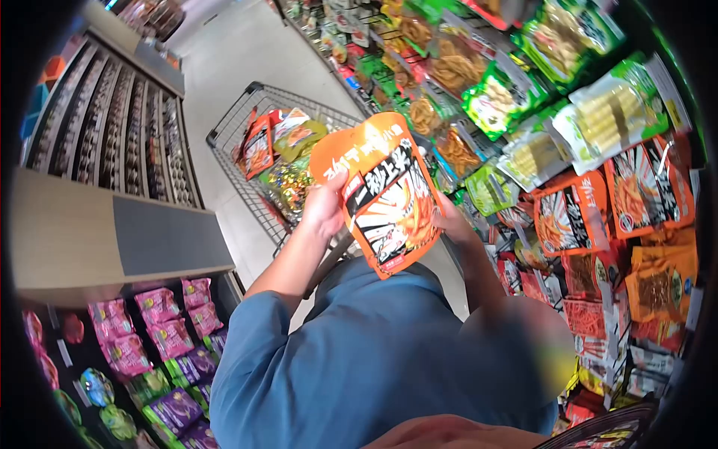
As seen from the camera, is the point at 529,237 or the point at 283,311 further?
the point at 529,237

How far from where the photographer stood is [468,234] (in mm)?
440

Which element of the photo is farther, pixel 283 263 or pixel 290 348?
pixel 283 263

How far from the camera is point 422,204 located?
409 millimetres

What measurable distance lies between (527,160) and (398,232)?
48.5 cm

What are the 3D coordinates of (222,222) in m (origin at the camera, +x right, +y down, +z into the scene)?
(-1.263, -0.009, 1.811)

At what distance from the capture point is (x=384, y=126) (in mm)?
376

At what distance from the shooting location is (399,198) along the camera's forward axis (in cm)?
38.2

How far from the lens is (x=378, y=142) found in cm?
37.7

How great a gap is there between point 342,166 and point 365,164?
39 mm

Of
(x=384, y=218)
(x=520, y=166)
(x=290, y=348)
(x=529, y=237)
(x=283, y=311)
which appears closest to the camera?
(x=290, y=348)

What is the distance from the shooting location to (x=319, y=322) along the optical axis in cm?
29.4

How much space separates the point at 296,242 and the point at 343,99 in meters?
1.69

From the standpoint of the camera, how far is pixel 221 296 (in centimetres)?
155.4

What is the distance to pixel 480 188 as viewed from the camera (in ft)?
2.75

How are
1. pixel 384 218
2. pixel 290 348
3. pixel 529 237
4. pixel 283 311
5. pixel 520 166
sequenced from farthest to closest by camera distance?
pixel 529 237
pixel 520 166
pixel 384 218
pixel 283 311
pixel 290 348

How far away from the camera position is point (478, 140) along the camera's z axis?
2.274 feet

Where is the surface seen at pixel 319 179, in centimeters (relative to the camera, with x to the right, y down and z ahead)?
(-7.0, -7.3, 37.4)

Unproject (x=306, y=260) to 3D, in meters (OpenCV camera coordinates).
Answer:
(-0.087, 0.058, 0.352)

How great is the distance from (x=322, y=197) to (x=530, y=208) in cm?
78.4

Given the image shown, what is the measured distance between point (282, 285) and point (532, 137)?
66.6 centimetres

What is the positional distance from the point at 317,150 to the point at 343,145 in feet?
0.16
